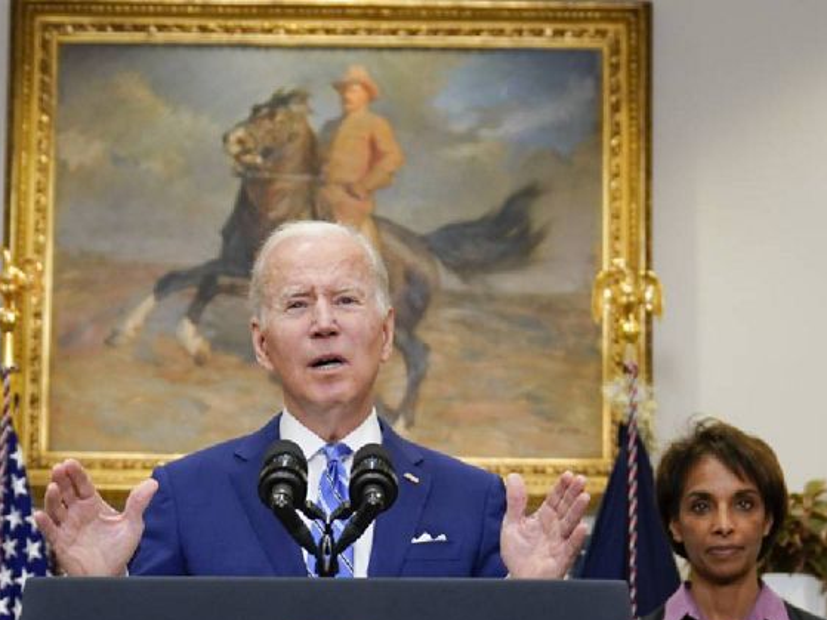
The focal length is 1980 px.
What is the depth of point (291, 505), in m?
2.107
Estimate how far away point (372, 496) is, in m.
2.105
